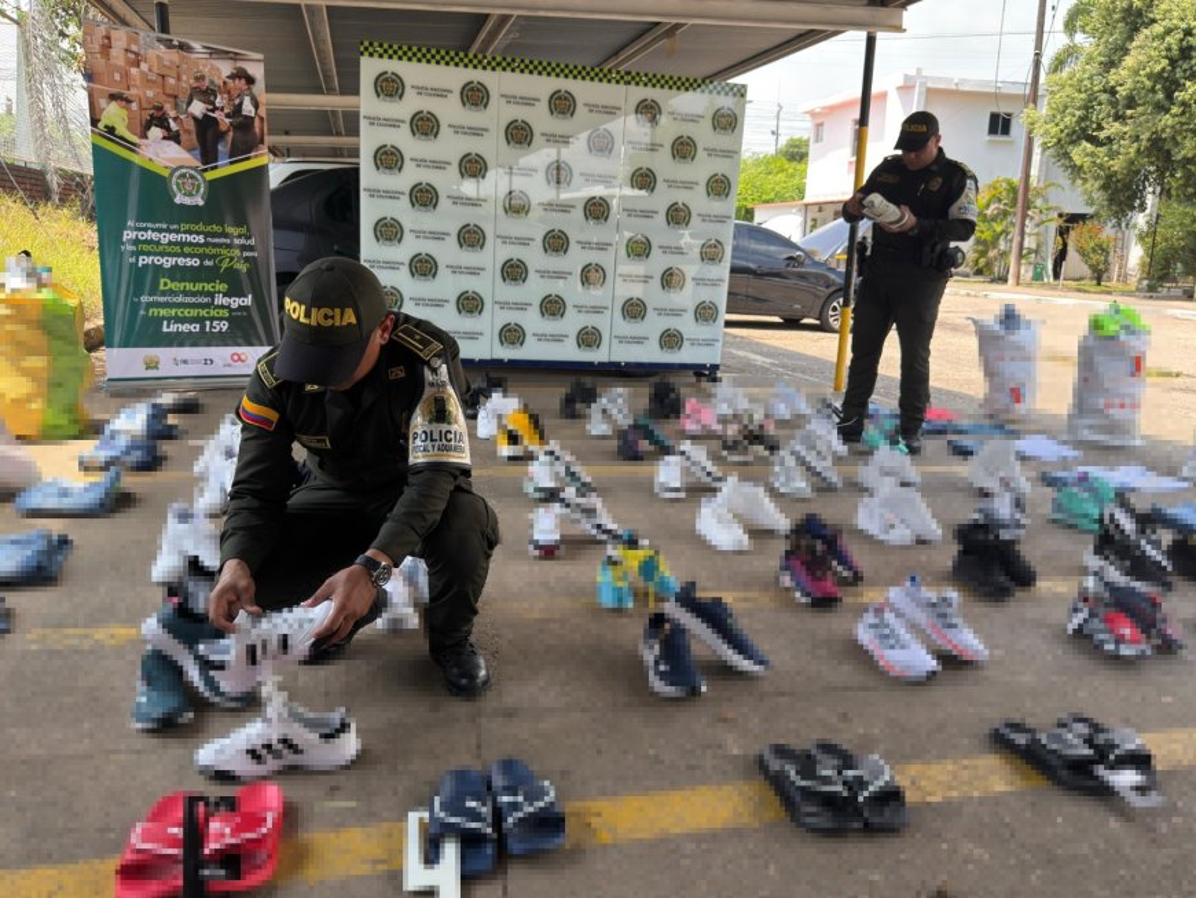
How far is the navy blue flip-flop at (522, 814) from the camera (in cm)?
232.4
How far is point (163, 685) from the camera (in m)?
2.77
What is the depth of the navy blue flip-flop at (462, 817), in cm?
225.4
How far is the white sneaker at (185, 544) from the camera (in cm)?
386.7
